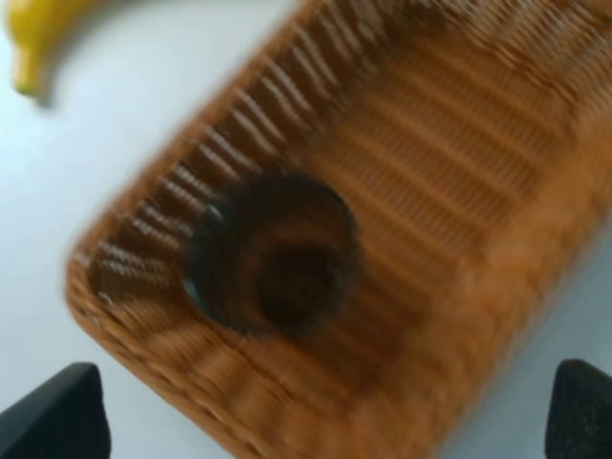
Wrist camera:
lens-to-pixel (49, 83) distance	37.2 cm
pixel (269, 242) distance from lens	32.2 cm
camera range to pixel (397, 390)	28.2 cm
pixel (49, 83) distance from pixel (269, 242)	18.2 cm
